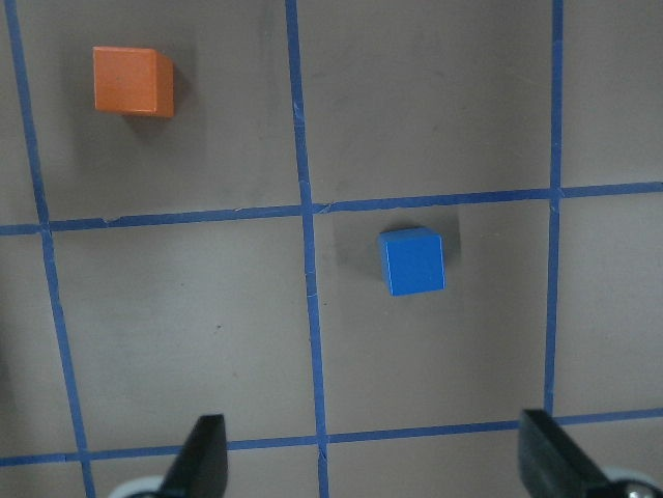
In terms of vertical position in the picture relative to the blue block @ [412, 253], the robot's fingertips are further down.
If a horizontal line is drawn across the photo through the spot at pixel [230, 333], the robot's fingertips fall below it.
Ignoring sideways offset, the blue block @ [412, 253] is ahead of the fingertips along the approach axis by 26 cm.
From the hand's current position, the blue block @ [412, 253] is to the right.
